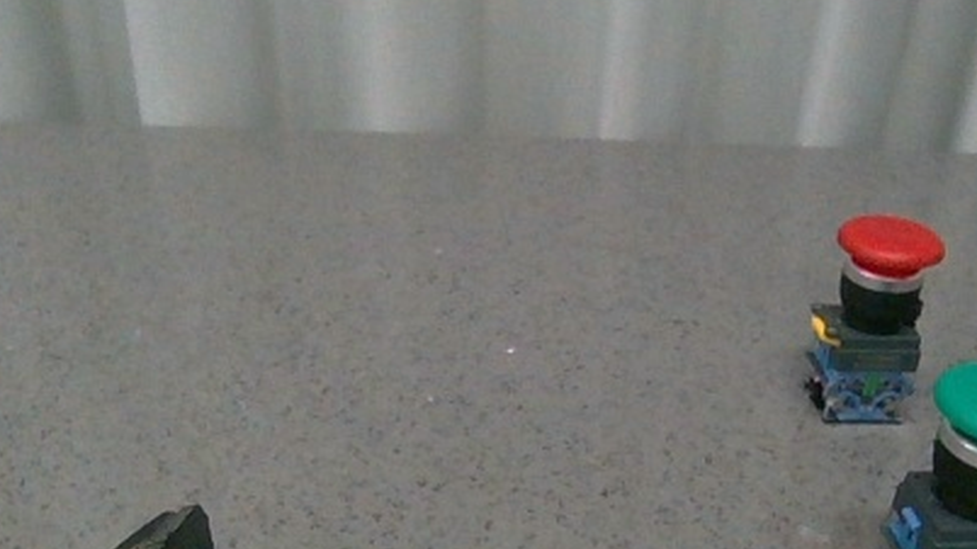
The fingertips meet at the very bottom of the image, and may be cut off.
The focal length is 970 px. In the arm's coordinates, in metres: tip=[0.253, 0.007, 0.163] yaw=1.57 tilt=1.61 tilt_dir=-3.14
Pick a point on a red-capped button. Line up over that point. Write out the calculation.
Red-capped button: pixel (893, 248)
Where the gripper would land: below the image
Gap right in the image ≈ 0.134 m
Gap up in the image ≈ 0.243 m
Image right, in the arm's axes = (cos(yaw), sin(yaw)) = (cos(1.57), sin(1.57)) = (0.001, 1.000)
Image up, in the arm's axes = (-sin(yaw), cos(yaw)) = (-1.000, 0.001)
Move = gap right × image right + gap up × image up = 0.134 × (0.001, 1.000) + 0.243 × (-1.000, 0.001) = (-0.243, 0.134) m
Target = tip + move = (0.253, 0.007) + (-0.243, 0.134) = (0.010, 0.141) m
Distance to move = √((-0.243)² + 0.134²) = 0.277 m
Already lined up (within 0.02 m)? 0.277 ≥ 0.02, so no
